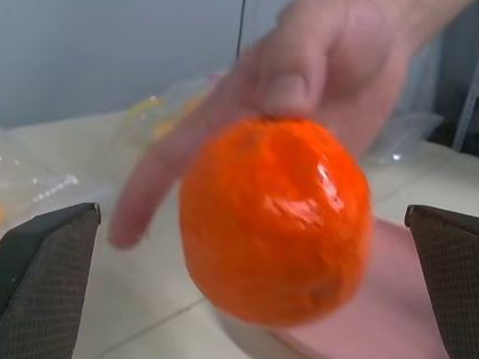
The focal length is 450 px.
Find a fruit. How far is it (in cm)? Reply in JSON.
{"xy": [277, 211], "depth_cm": 10.0}
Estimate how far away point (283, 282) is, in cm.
10.0
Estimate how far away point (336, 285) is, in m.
0.100
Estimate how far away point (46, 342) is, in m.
0.071
